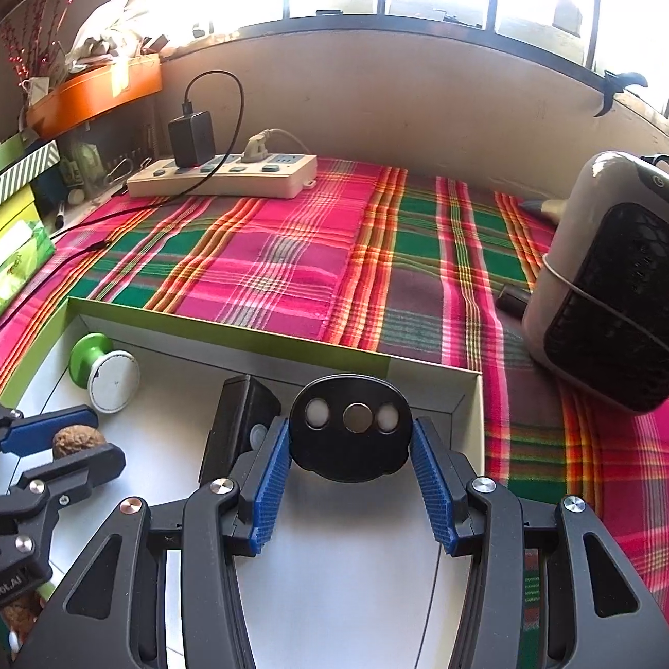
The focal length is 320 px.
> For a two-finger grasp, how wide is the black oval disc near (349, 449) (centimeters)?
Roughly 4.5 centimeters.
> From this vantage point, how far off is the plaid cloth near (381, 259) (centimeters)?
The camera is 22.0 centimeters from the plaid cloth near (381, 259).
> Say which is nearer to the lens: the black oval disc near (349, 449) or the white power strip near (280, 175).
The black oval disc, it seems.
